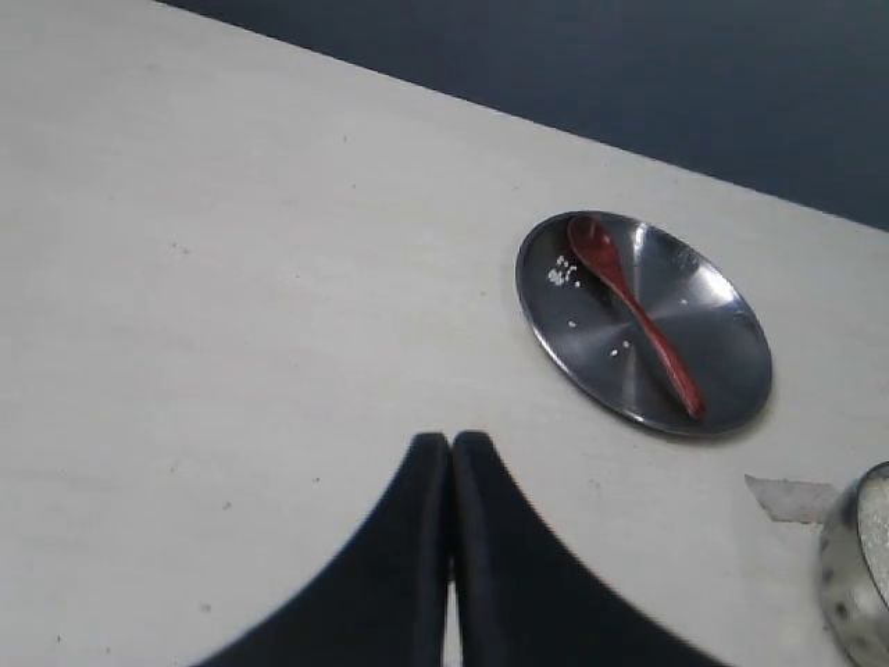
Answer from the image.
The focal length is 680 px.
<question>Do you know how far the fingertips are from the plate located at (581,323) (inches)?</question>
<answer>~14.5 inches.</answer>
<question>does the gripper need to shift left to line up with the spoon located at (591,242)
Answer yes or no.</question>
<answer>No.</answer>
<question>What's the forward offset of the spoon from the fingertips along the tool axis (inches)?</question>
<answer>~15.7 inches.</answer>
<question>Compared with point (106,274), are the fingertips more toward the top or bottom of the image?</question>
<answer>Bottom.</answer>
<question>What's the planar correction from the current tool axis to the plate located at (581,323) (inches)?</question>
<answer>3.7 inches right / 4.2 inches down.</answer>
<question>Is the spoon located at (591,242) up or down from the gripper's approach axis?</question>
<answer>Down.</answer>
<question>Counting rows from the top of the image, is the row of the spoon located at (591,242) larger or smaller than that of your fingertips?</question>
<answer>Smaller.</answer>
